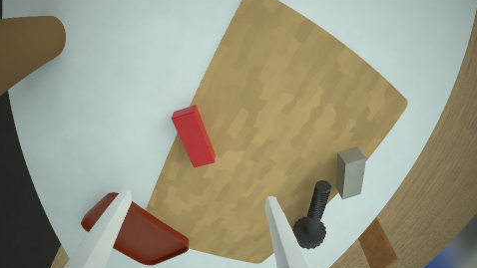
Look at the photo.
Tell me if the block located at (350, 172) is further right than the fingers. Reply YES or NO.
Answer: YES.
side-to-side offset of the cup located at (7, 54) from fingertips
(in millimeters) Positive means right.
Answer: -132
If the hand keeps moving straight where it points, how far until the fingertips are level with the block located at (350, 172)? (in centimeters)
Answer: 10.2
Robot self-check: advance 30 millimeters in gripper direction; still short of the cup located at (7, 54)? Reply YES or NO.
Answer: NO.
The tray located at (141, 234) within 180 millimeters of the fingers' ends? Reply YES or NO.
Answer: NO.
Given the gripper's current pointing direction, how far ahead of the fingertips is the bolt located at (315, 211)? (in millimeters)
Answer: 101
